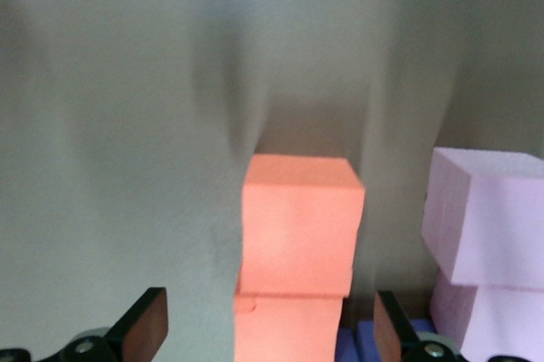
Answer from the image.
To spot the pink block at pixel [534, 326] near the beginning of an edge-to-edge sweep of the photo, should the sweep begin at the right or left edge?
Answer:
right
If the pink block at pixel [534, 326] gets towed away from the middle of the image, which side goes last, right or left?
Answer:
left
